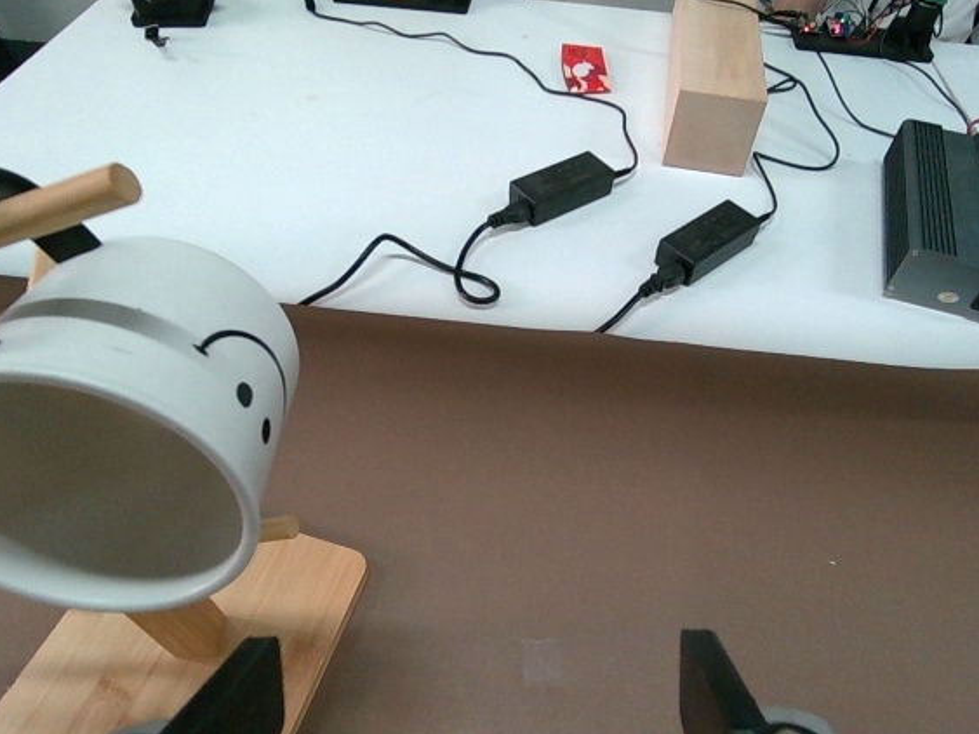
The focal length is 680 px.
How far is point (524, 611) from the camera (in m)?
0.43
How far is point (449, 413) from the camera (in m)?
0.53
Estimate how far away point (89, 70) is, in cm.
81.6
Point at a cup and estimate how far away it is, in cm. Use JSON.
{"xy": [115, 432], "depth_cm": 22.7}
